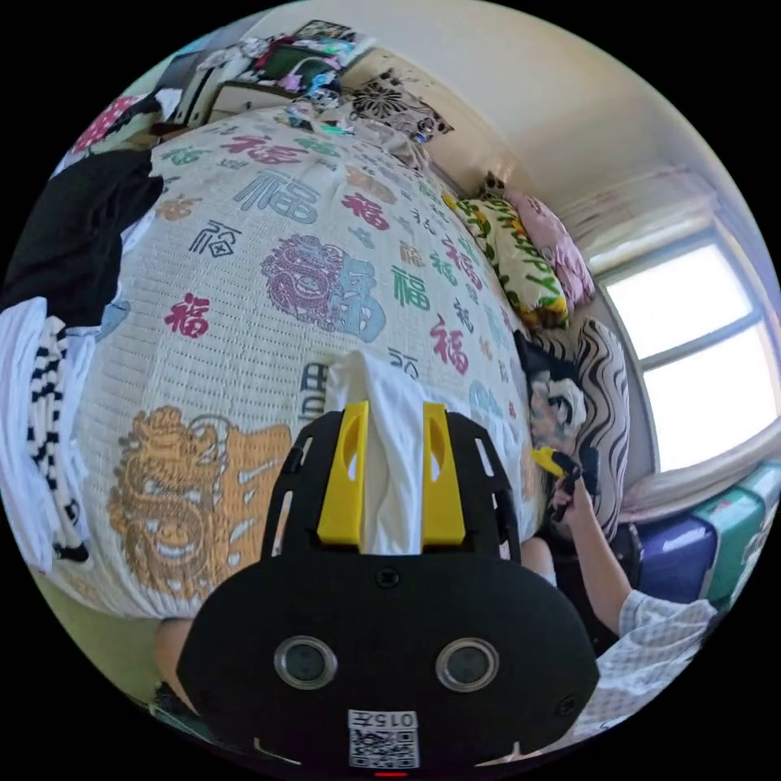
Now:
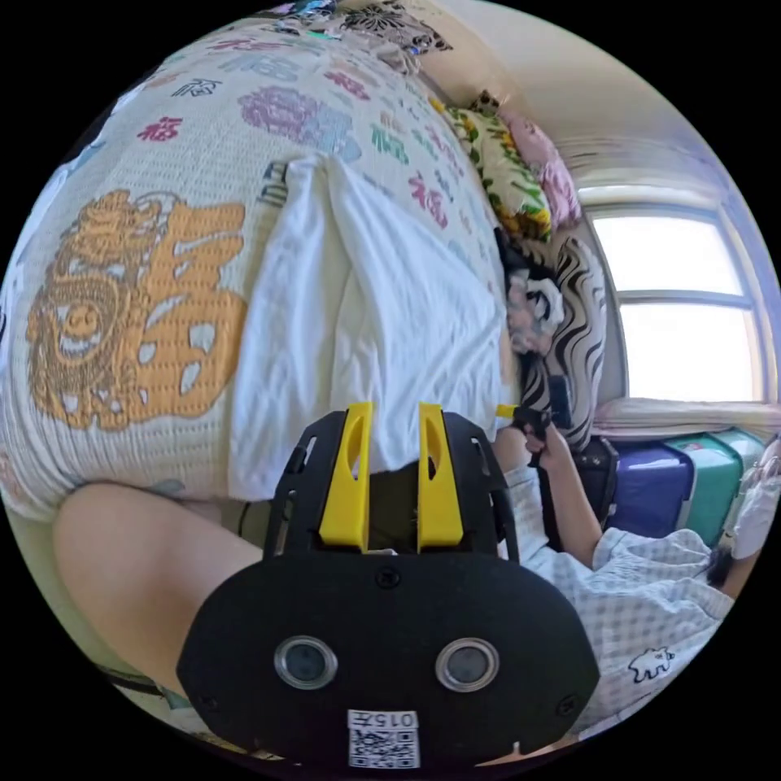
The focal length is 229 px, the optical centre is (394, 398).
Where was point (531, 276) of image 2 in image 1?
[552, 376]
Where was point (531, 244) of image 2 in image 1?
[551, 334]
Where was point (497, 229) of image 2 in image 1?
[517, 332]
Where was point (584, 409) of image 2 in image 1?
[610, 504]
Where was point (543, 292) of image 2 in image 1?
[565, 396]
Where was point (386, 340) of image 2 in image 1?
[410, 521]
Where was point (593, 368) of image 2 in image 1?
[618, 460]
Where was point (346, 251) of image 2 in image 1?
[377, 450]
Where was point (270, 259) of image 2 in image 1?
hidden
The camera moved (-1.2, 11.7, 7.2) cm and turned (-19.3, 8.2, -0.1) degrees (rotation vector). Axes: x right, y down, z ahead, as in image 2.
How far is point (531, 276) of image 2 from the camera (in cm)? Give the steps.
Same point in image 1: (552, 376)
Lens distortion: too large to triangulate
Estimated depth: about 71.7 cm
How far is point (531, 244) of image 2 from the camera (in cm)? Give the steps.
Same point in image 1: (551, 334)
Lens distortion: too large to triangulate
Estimated depth: about 89.0 cm
